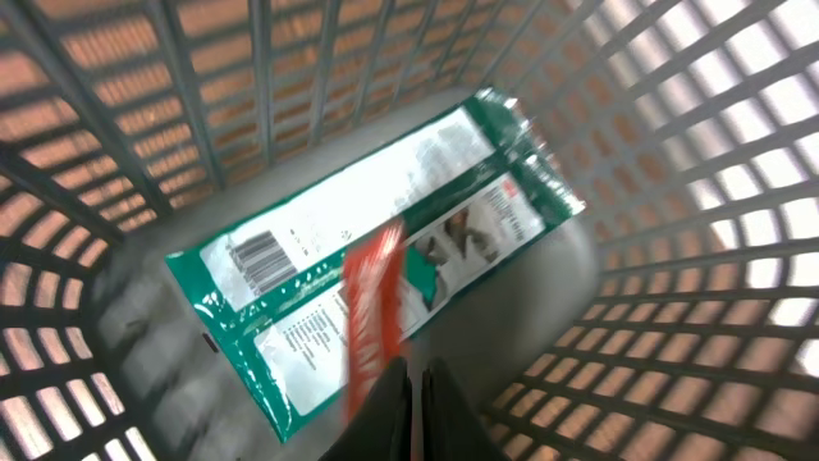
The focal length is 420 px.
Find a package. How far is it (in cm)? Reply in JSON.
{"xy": [462, 178], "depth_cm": 34.5}
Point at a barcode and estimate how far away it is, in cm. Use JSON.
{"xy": [265, 266], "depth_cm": 28.2}
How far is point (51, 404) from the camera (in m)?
0.176
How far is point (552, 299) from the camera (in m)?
0.352
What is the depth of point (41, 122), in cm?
14.7
